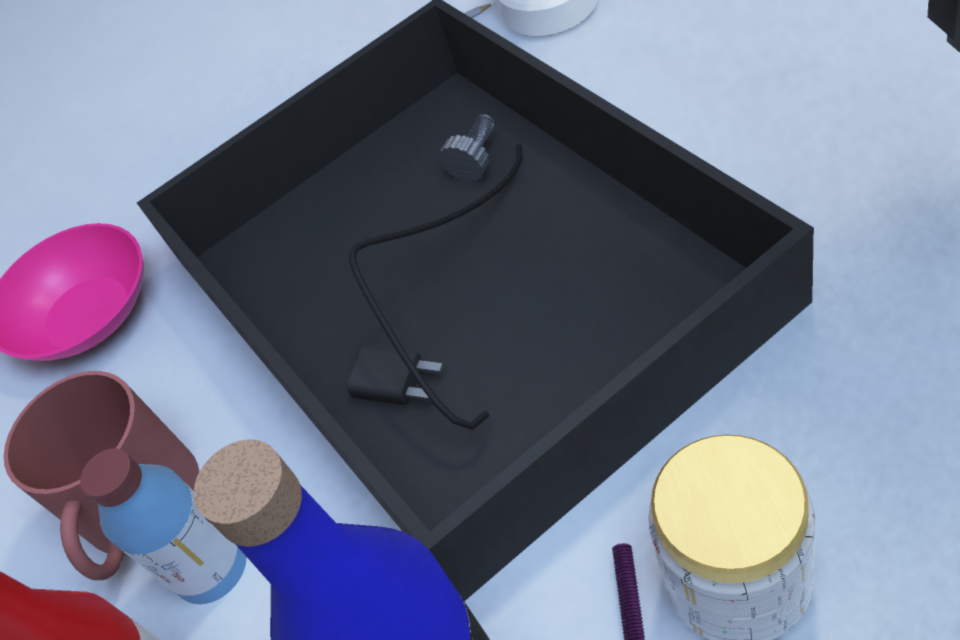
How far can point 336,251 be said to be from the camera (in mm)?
802

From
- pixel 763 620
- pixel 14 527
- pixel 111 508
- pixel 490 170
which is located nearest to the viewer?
pixel 763 620

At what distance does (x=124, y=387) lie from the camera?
0.650 meters

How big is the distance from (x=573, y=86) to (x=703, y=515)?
0.365m

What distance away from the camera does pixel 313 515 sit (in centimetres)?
34.3

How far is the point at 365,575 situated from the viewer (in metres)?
0.373

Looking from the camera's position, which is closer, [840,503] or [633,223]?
[840,503]

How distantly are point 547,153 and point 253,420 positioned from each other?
31.0cm

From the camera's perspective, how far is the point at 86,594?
49.8 cm

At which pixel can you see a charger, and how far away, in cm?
(387, 376), 69.2 cm

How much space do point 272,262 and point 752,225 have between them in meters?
0.378

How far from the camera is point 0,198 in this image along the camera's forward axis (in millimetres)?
959

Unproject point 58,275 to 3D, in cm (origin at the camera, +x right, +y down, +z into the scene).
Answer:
(-35.4, -3.7, 85.2)

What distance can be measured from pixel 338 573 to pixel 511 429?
0.312m

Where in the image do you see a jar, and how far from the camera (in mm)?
(733,538), 485 mm

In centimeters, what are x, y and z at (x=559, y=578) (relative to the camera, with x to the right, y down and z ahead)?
(4.7, 15.3, 59.8)

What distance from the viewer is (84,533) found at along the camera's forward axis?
0.661m

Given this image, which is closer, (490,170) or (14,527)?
(14,527)

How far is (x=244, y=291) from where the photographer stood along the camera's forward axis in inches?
31.53
